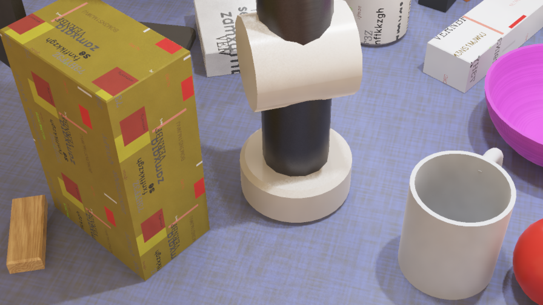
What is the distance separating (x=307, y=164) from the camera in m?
0.551

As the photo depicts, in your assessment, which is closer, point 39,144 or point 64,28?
point 64,28

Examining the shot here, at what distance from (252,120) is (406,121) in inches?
5.21

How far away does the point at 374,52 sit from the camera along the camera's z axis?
724mm

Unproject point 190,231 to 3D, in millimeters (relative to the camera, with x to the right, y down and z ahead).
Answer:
(-58, 57, 549)

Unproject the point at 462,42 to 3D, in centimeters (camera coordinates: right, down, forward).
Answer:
(16.9, -9.8, 67.5)

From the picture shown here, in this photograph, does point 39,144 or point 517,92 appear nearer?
point 39,144

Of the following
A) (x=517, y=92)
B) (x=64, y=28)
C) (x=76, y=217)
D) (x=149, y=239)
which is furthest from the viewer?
(x=517, y=92)

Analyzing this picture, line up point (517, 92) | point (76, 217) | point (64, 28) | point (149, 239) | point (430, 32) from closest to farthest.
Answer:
point (64, 28), point (149, 239), point (76, 217), point (517, 92), point (430, 32)

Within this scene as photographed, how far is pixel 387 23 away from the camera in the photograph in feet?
2.325

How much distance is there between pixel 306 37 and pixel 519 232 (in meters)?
0.225

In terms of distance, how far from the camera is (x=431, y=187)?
1.749 ft

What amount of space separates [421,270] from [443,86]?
0.229 m

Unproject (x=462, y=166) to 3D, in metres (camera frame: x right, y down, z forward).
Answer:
(0.131, 0.010, 0.520)

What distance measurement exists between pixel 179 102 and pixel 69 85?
67 mm

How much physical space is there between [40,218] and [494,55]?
1.361ft

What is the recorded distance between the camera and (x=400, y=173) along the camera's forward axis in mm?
608

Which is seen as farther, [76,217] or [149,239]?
[76,217]

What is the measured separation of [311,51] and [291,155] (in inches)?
3.62

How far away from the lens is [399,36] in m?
0.727

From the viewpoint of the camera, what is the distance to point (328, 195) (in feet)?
1.825

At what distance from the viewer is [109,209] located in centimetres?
50.8

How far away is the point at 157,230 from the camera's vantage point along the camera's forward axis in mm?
517
